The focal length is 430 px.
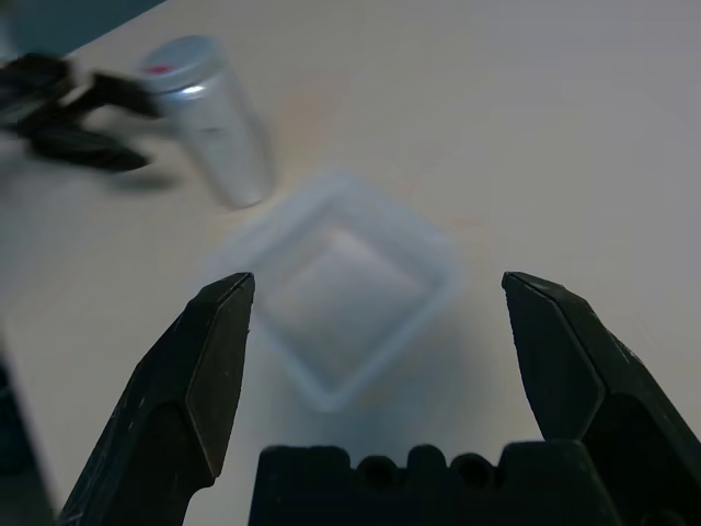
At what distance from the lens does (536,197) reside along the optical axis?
0.851 feet

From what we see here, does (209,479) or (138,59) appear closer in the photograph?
(209,479)

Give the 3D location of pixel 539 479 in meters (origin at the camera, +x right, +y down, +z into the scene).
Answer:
(0.026, 0.029, 0.057)

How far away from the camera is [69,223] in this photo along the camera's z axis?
367 millimetres

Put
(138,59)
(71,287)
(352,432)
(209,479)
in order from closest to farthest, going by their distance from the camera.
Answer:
(209,479), (352,432), (71,287), (138,59)

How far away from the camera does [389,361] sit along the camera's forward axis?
0.222m

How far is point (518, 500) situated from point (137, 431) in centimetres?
5.7

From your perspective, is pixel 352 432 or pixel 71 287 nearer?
pixel 352 432

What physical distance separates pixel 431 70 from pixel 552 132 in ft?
0.437

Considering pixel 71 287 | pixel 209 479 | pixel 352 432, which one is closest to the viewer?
pixel 209 479

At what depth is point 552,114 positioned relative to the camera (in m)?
0.300

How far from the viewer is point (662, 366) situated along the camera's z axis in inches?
7.27

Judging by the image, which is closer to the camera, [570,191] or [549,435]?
[549,435]

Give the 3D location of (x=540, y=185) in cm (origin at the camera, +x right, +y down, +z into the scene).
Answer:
(12.0, -4.7, 26.4)

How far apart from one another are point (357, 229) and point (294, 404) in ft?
0.388

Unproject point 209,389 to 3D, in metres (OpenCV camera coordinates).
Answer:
(-0.027, 0.026, 0.087)

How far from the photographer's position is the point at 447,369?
21.0 centimetres

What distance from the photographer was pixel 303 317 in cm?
25.0

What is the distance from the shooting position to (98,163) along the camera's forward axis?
322 millimetres

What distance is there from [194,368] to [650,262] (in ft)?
0.743

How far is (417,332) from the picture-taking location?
227mm

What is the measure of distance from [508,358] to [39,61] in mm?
380

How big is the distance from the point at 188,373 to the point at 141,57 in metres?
0.619
